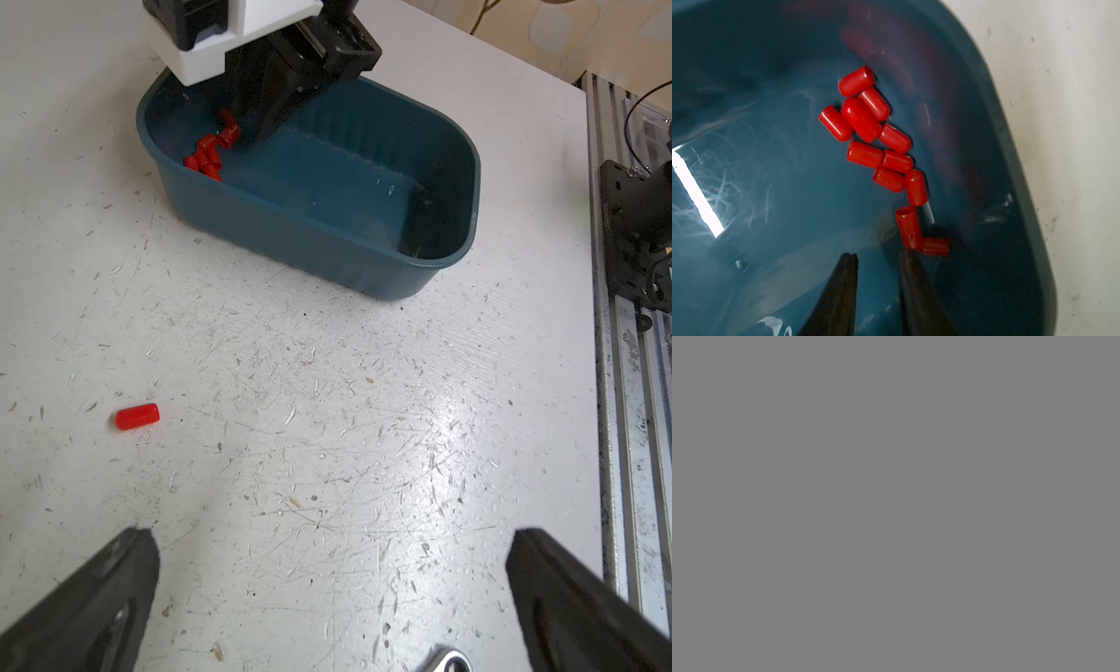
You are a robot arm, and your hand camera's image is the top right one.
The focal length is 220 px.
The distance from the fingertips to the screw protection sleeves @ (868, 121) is 64 millimetres.
